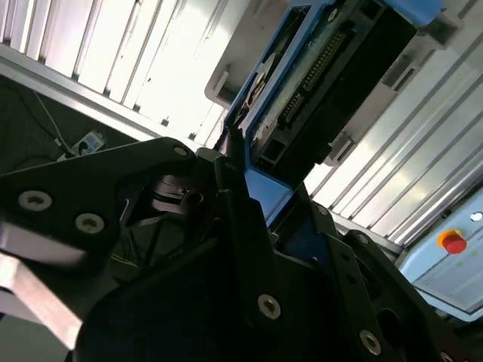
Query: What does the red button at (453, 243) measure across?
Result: 0.029 metres
